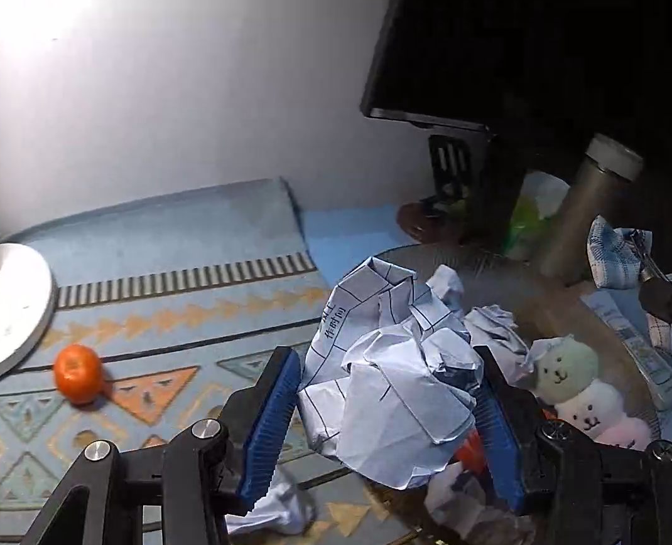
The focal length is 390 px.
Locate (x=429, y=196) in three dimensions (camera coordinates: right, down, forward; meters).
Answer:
(0.133, -0.108, 0.530)

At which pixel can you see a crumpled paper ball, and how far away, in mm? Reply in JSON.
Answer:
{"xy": [393, 389], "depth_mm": 88}

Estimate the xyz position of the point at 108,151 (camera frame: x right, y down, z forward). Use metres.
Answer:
(-0.223, -0.112, 0.313)

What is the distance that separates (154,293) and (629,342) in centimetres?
48.8

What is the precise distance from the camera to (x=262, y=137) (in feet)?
1.244

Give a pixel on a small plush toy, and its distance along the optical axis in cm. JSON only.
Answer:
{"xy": [582, 400], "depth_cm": 22.1}

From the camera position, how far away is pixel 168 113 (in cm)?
31.9

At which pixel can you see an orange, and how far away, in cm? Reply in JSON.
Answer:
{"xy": [78, 381], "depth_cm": 20.8}

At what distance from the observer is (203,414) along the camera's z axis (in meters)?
0.244

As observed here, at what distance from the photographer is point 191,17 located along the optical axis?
0.267 m

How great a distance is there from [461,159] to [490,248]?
0.119 m

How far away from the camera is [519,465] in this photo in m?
0.064

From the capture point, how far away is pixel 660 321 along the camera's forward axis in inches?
5.36

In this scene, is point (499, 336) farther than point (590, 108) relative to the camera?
No

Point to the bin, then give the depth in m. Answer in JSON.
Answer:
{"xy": [515, 276], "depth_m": 0.338}

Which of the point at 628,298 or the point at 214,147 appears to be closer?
the point at 214,147

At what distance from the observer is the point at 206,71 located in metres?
0.308

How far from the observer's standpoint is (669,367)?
1.019 ft

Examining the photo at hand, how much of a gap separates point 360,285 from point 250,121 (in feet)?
0.986

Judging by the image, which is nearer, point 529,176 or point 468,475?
point 468,475

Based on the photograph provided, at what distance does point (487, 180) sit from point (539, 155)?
0.480 feet
